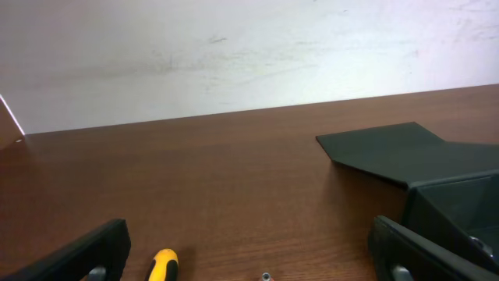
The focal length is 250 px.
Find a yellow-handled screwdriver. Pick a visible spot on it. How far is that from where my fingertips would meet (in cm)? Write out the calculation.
Where the fingertips would meet: pixel (247, 230), depth ≈ 9.5 cm
Yellow-handled screwdriver: pixel (164, 269), depth ≈ 23.7 cm
Ahead = object depth − fingertip depth = 23.7 − 9.5 = 14.2 cm
Right of the fingertips ≈ -8.1 cm
Down from the fingertips ≈ 8.7 cm
Distance = √(ahead² + right² + down²) = √(14.2² + (-8.1)² + 8.7²) = 18.5 cm
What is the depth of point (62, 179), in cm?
44.0
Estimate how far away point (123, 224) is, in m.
0.093
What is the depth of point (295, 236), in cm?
29.5
